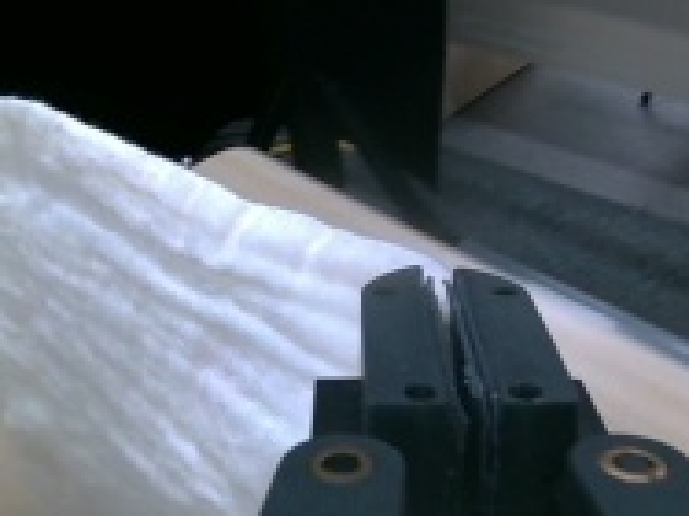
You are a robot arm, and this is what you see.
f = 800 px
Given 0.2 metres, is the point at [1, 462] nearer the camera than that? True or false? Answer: false
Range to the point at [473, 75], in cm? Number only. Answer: 215.7
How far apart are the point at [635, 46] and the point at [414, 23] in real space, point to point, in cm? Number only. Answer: 57.9
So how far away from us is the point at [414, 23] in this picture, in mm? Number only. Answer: 1443
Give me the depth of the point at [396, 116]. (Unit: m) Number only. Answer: 1.487
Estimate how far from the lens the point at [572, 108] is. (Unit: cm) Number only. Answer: 208.7
